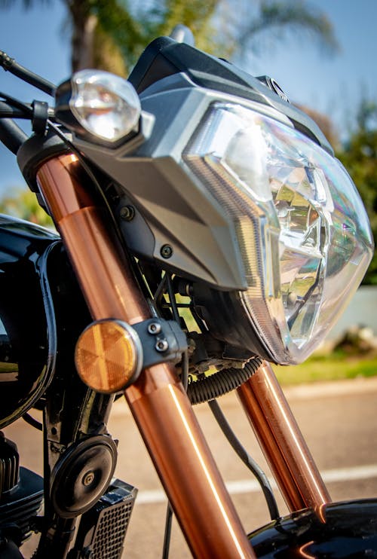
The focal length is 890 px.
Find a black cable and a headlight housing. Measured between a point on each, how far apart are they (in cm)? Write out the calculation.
Black cable: pixel (246, 459), depth ≈ 91.9 cm
Headlight housing: pixel (284, 224), depth ≈ 72.0 cm
Difference across the image ≈ 23.2 cm
Depth difference = 91.9 − 72.0 = 19.9 cm
Distance = √(difference across the image² + depth difference²) = √(23.2² + 19.9²) = 30.6 cm
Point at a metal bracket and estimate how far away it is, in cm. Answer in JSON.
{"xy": [160, 341], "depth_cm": 67.0}
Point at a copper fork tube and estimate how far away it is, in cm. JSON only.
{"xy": [283, 441], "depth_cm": 89.5}
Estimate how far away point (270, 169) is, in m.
0.708
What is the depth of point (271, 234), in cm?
68.7
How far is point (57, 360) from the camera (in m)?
0.807
